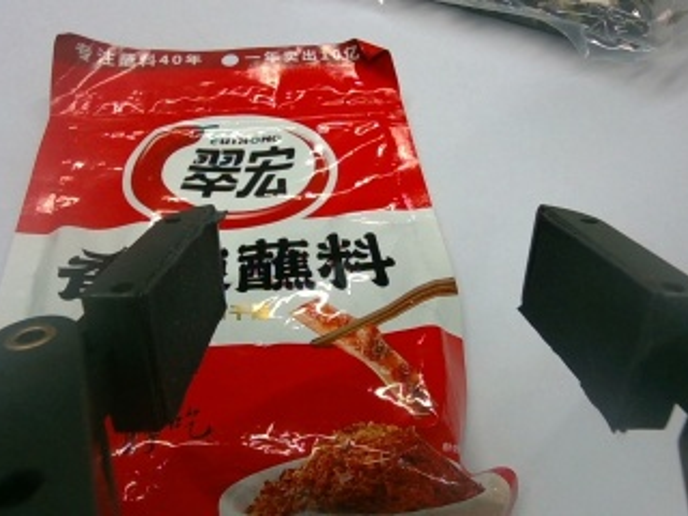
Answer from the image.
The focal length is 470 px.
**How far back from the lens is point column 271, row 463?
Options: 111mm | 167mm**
111mm

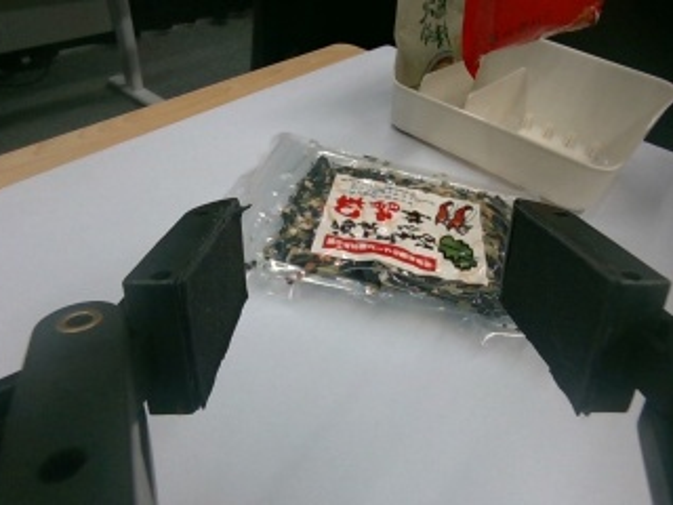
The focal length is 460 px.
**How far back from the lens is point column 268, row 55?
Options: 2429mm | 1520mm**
1520mm

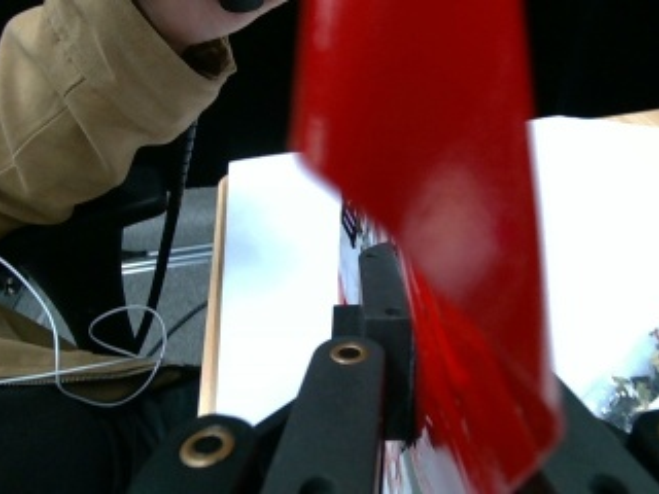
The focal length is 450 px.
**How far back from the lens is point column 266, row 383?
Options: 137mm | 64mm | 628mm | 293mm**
293mm

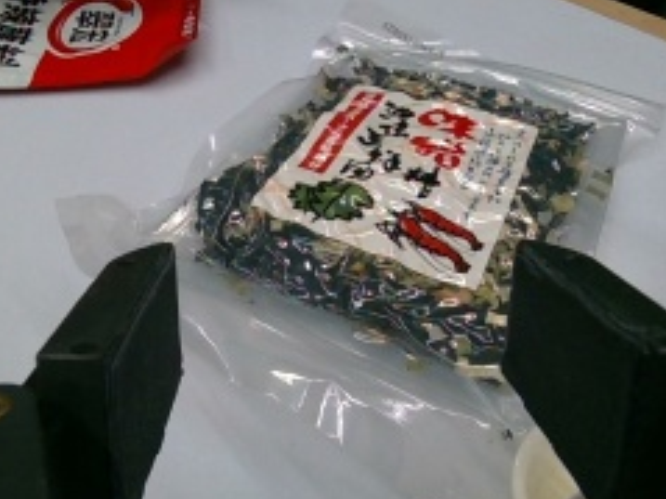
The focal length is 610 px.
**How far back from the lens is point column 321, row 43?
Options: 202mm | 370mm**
370mm

